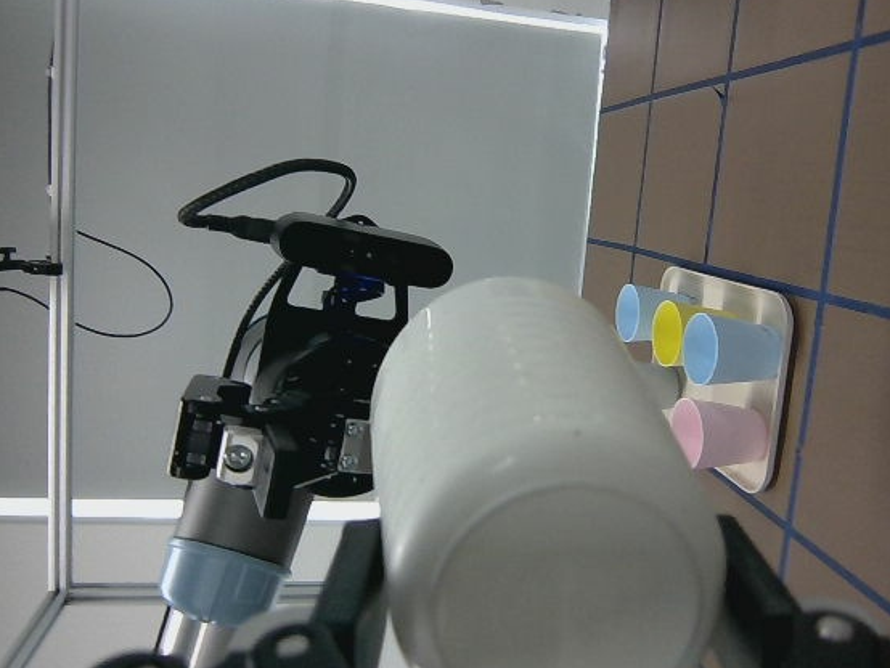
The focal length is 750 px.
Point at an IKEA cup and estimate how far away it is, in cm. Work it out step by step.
Pixel: (726, 349)
Edges: (683, 350), (779, 350)
Size in pixels = 779 - 683 = 96 px
Physical size ≈ 9.6 cm
Distance = focal length × physical size / size in pixels = 750 × 9.6 / 96 = 75.0 cm
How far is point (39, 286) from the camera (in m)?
1.285
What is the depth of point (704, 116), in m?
0.966
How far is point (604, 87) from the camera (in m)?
1.333
